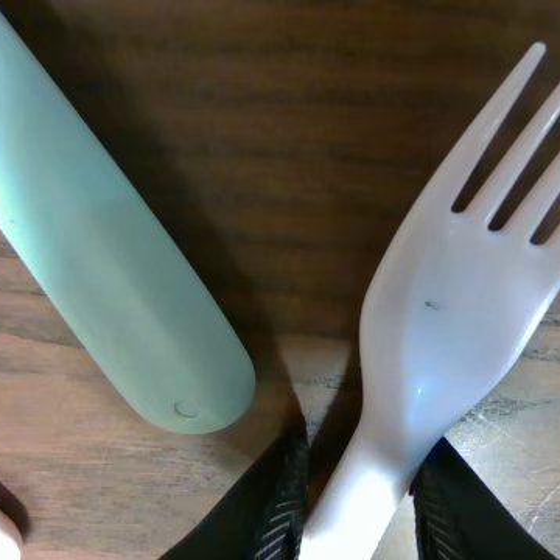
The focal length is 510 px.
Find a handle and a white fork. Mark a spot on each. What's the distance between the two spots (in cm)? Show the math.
Handle: at (78, 224), depth ≈ 6.9 cm
White fork: at (465, 285), depth ≈ 7.6 cm
Offset in the image plane ≈ 5.5 cm
Depth offset = 7.6 - 6.9 = 0.7 cm
Total distance = sqrt(offset in the image plane^2 + depth offset^2) = sqrt(5.5^2 + 0.7^2) = 5.5 cm
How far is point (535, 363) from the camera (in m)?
0.09
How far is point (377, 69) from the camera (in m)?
0.07
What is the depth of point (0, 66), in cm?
6.1
